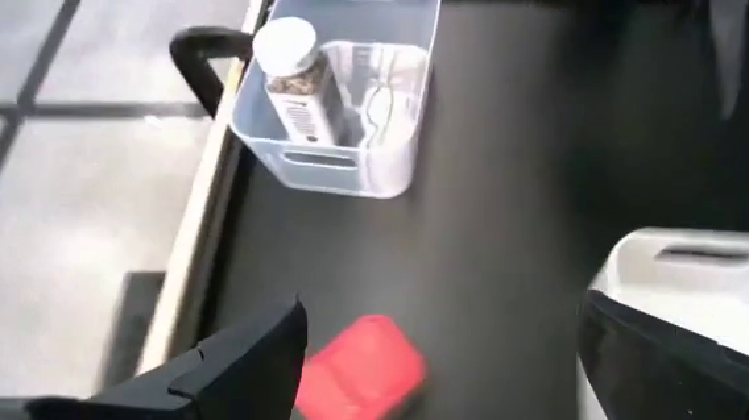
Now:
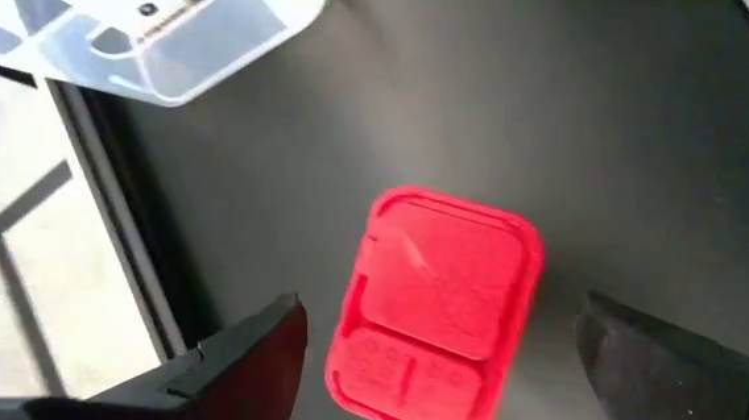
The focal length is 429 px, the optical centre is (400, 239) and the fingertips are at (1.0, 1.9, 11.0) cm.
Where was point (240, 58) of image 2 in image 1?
[339, 189]
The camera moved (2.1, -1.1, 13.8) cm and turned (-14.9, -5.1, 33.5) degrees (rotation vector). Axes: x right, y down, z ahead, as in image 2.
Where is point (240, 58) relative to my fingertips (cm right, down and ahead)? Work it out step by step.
Same point in image 1: (339, 189)
Lens distortion: small
Corrected for the turn = (339, 189) rotated by (14.9, 5.1, -33.5) degrees = (323, 112)
Shift in x = 323 - 240 = 83 px
Pixels from centre = 323 - 400 = -77 px
Depth = (focal length * move right - pixels from centre * move ahead) / shift = (429 * 2.1 - (-77) * 13.8) / 83 = (900.9 - (-1062.6)) / 83 = 1963.5 / 83 = 23.7 cm
Right of the camera: about -8.9 cm
Down from the camera: about -10.1 cm
Offset = (right, down, depth) - fingertips = (-8.9, -10.1, 23.7) - (1.0, 1.9, 11.0) = (-9.9, -12.0, 12.7) cm
Would the fingertips close on that exact spot? no
